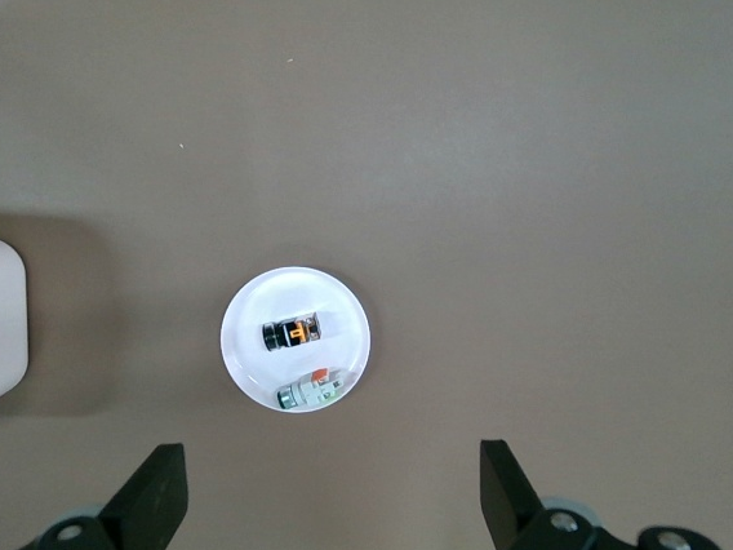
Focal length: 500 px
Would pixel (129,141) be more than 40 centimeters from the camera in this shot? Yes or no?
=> Yes
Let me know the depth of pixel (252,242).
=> The depth is 62.0 centimeters.
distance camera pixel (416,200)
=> Close to 61.6 centimeters.
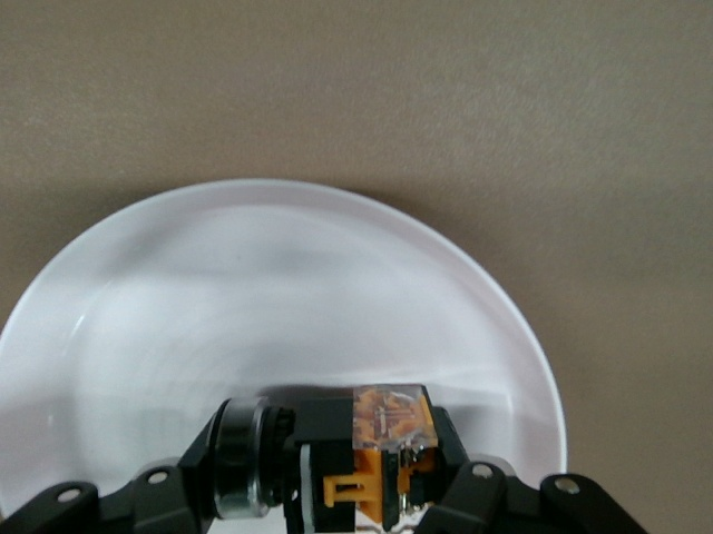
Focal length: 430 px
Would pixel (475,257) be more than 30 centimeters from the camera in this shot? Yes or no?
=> No
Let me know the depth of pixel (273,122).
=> The depth is 13.2 centimeters.
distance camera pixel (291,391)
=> Close to 14.4 centimeters.
